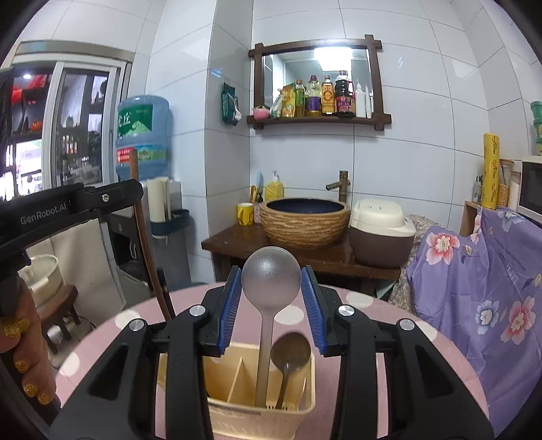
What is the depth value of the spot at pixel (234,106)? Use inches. Estimated at 34.2 inches.
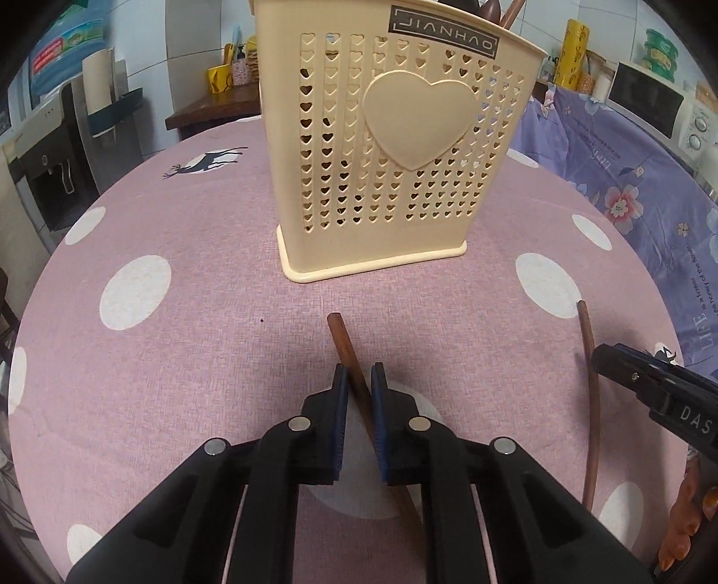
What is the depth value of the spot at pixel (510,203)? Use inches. Estimated at 10.0 inches.
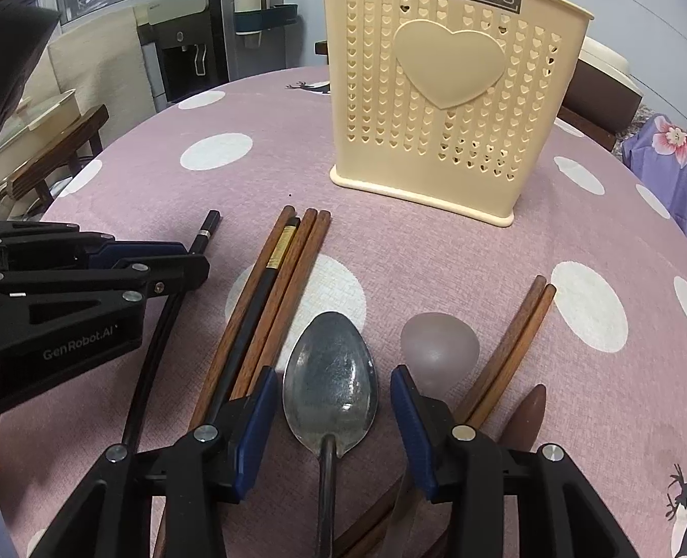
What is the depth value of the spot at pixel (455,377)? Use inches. Estimated at 5.0 inches.
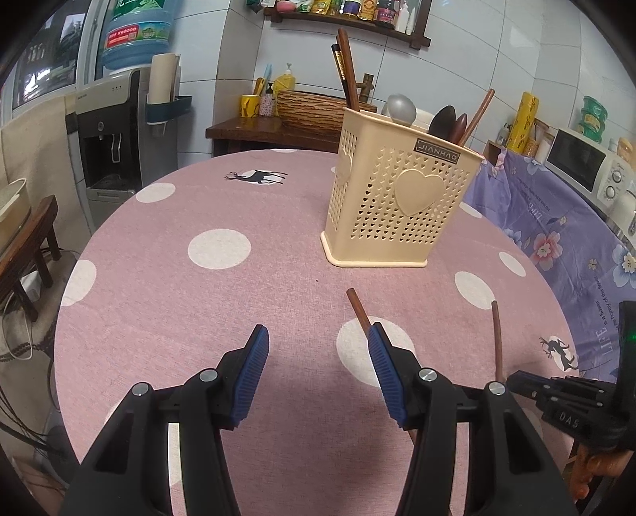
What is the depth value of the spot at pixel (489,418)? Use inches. Estimated at 2.0 inches.
